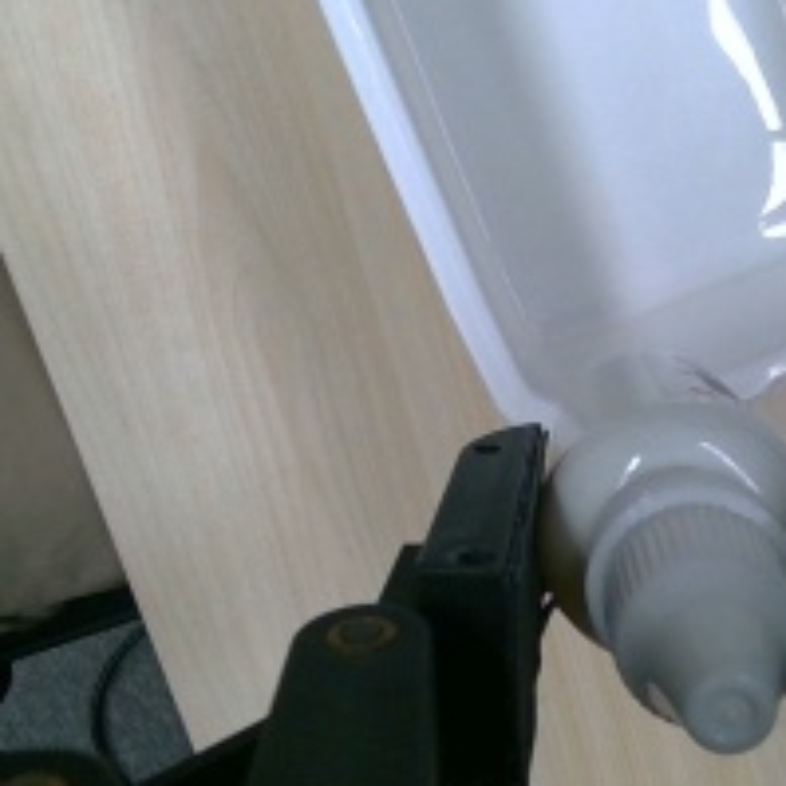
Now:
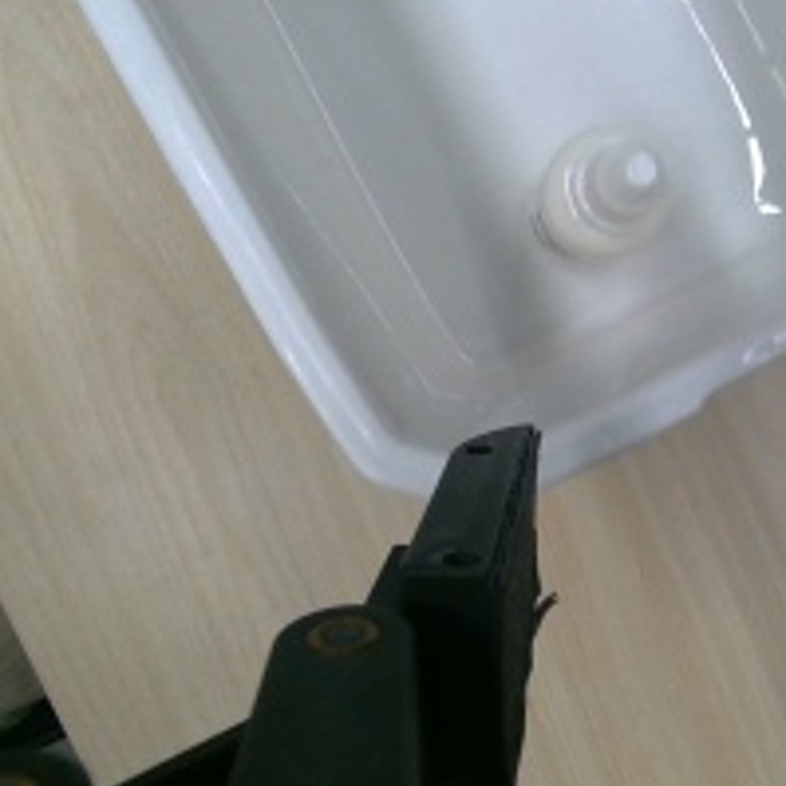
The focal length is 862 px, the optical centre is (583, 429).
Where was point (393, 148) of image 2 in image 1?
[482, 135]
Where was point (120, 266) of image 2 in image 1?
[233, 215]
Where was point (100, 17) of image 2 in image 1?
[340, 48]
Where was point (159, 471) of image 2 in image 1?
[249, 400]
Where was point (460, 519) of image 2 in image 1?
on the gripper
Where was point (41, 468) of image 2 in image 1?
[145, 386]
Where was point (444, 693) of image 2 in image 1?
on the gripper
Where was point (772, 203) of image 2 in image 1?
out of view
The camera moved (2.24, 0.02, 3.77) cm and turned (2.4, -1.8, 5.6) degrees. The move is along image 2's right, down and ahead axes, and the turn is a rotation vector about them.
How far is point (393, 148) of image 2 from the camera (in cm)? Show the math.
Same point in image 1: (482, 135)
Lens distortion: small
Corrected for the turn = (482, 135) rotated by (-2.4, 1.8, -5.6) degrees = (484, 185)
Disparity in x = 484 - 393 = 91 px
Pixels from centre = 484 - 583 = -99 px
Depth = (focal length * move right - pixels from centre * move ahead) / disparity = (862 * 2.24 - (-99) * 3.77) / 91 = (1930.88 - (-373.23)) / 91 = 2304.11 / 91 = 25.3 cm
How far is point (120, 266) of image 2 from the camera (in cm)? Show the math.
Same point in image 1: (233, 215)
Lens distortion: small
Corrected for the turn = (233, 215) rotated by (-2.4, 1.8, -5.6) degrees = (250, 288)
Disparity in x = 250 - 120 = 130 px
Pixels from centre = 250 - 583 = -333 px
Depth = (focal length * move right - pixels from centre * move ahead) / disparity = (862 * 2.24 - (-333) * 3.77) / 130 = (1930.88 - (-1255.41)) / 130 = 3186.29 / 130 = 24.5 cm
